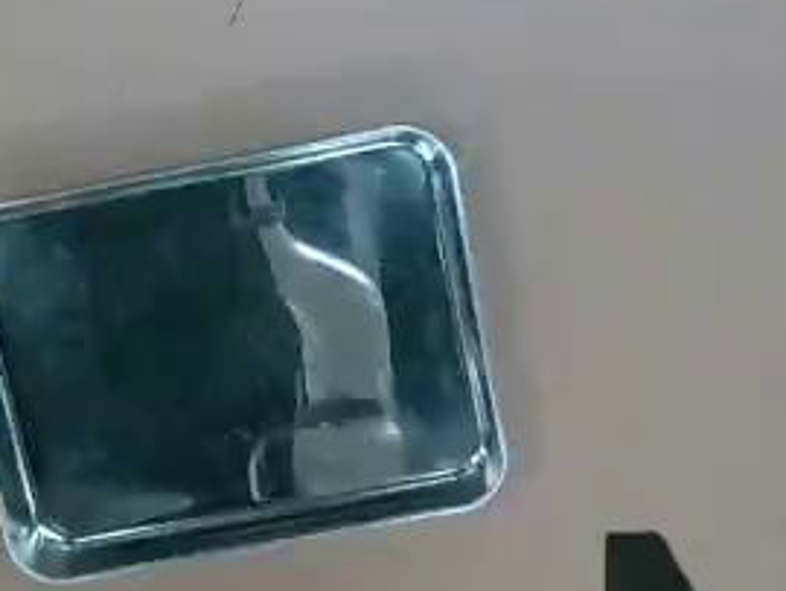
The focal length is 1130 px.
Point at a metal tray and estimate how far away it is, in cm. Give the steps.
Location: (219, 353)
Edge pixels: (188, 167), (254, 542)
Span in pixels = √((254 − 188)² + (542 − 167)²) = 381 px
Actual span ≈ 20.5 cm
Depth = focal length × actual span ÷ span in pixels = 1130 × 20.5 ÷ 381 = 60.8 cm
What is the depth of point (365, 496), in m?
0.597
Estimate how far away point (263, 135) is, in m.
0.574
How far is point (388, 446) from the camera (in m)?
0.594
